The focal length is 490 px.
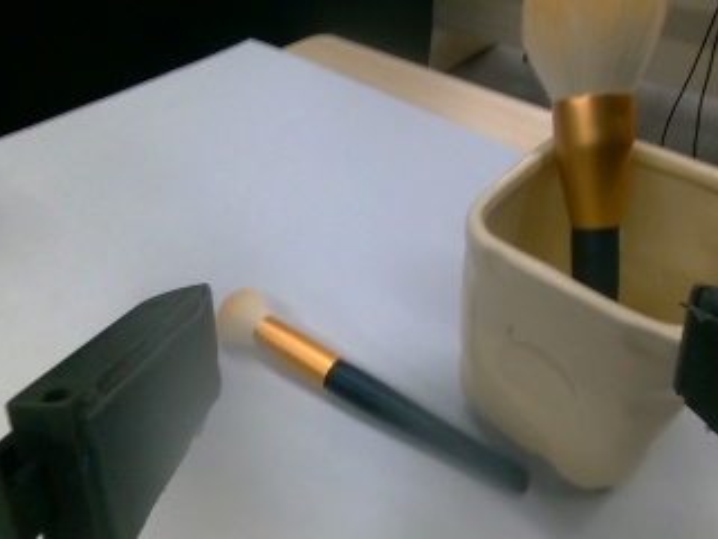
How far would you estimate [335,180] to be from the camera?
1.200 ft

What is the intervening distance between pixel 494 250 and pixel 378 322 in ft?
0.431

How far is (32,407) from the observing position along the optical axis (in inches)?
2.26

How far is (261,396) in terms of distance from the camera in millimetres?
246

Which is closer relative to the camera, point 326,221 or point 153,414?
point 153,414

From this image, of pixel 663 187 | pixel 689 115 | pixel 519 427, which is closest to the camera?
pixel 663 187

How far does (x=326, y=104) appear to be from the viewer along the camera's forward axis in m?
0.451

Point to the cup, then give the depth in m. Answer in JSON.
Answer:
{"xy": [588, 349], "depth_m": 0.135}

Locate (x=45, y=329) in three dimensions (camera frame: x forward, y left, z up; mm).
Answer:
(297, 179, -34)

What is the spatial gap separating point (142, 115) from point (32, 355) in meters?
0.269

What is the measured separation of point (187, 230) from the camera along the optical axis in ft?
1.132

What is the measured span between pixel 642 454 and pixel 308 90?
41.8 centimetres

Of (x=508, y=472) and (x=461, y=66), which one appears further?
(x=461, y=66)

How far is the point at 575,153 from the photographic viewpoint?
0.535 feet

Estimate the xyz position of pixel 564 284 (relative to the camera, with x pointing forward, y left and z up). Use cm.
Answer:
(13.1, -5.7, -0.4)

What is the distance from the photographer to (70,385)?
0.061 meters

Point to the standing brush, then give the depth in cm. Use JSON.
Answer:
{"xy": [593, 124], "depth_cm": 15.8}

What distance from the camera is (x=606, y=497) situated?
190 mm

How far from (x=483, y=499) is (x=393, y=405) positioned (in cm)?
5.4
